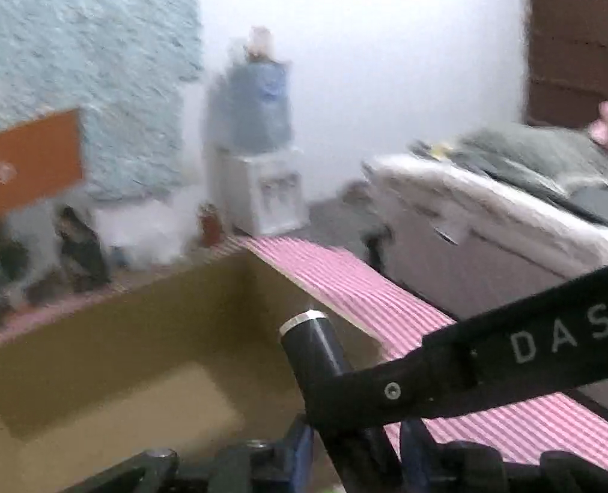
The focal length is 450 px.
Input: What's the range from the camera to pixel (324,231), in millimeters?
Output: 1962 mm
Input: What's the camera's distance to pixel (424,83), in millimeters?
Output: 2402 mm
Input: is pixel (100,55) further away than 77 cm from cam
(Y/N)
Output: Y
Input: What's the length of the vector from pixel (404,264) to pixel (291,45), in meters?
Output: 1.445 m
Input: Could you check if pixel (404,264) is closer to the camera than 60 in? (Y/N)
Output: Y
